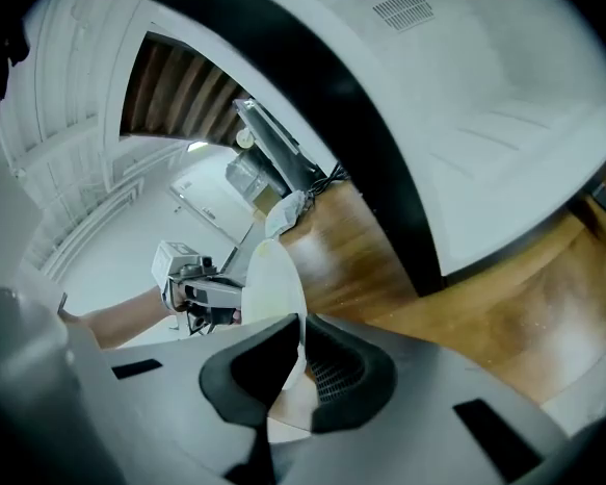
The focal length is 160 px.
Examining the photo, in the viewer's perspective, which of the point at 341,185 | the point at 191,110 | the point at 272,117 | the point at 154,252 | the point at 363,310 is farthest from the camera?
the point at 154,252

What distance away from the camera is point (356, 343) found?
0.07 meters

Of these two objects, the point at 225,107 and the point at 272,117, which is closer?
the point at 272,117

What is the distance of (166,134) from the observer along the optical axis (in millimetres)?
1934

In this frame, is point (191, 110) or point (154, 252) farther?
point (154, 252)

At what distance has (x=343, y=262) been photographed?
240 millimetres

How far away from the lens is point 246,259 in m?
3.74

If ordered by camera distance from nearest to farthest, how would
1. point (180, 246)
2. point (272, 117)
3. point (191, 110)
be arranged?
point (180, 246) < point (272, 117) < point (191, 110)

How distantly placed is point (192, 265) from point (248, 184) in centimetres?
249.4

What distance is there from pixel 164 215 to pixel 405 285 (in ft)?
14.58

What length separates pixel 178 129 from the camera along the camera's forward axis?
2.00m

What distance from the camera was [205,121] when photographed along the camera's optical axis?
217.2cm

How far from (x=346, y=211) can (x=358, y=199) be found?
38 mm

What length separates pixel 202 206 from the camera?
12.033 feet

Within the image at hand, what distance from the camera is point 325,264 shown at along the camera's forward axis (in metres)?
0.27

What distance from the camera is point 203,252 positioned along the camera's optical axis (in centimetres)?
344.6

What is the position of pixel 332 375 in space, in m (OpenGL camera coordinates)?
(0.017, -0.078, -0.076)

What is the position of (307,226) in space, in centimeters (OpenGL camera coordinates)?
(1.1, 4.2, -40.8)

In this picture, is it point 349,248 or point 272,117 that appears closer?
point 349,248

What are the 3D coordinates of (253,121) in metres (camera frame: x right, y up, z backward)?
(-0.352, 0.860, -0.914)

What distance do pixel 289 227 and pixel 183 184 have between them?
452.1 centimetres

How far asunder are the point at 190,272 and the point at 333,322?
0.24 m

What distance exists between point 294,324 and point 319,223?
29.7cm
